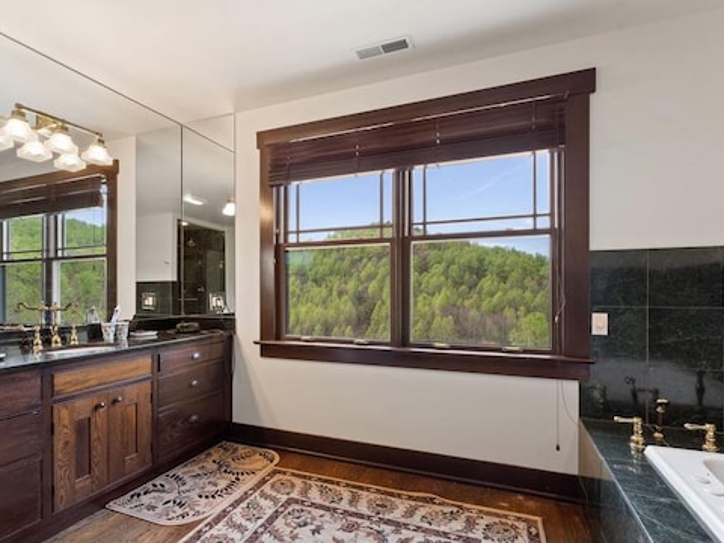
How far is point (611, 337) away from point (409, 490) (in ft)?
4.71

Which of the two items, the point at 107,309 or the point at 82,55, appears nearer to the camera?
the point at 82,55

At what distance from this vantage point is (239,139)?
3.11 meters

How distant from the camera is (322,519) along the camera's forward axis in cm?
203

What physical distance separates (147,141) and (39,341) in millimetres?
1732

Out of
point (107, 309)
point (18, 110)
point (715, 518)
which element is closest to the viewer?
point (715, 518)

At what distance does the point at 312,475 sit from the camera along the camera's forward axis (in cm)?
251

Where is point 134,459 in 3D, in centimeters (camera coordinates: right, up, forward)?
(-134, -111, 223)

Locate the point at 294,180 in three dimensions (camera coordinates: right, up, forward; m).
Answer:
(-0.51, 0.68, 2.92)

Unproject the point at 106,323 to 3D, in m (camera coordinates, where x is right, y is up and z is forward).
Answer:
(-1.78, -0.36, 2.61)

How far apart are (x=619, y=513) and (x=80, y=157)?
3478 mm

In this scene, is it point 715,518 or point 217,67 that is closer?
point 715,518

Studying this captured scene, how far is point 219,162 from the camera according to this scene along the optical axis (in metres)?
3.23

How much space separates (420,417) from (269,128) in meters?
2.35

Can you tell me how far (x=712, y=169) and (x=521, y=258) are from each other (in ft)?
3.20

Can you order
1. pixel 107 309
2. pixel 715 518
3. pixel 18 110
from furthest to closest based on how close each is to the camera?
pixel 107 309, pixel 18 110, pixel 715 518

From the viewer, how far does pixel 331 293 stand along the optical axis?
295 cm

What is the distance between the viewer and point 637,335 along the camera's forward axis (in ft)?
7.33

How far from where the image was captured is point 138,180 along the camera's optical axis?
3043mm

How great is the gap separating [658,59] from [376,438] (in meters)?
2.71

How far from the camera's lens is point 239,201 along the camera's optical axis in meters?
3.12

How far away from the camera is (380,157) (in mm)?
2718
